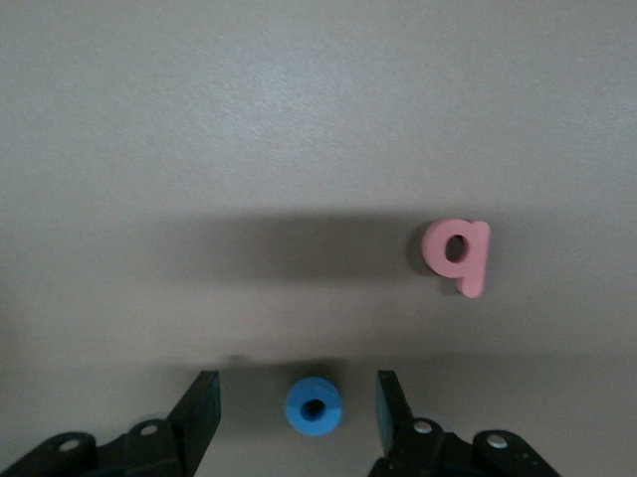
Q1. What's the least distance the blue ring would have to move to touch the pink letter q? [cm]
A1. 6.6 cm

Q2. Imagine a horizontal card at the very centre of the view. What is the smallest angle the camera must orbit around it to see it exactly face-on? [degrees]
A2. 9 degrees

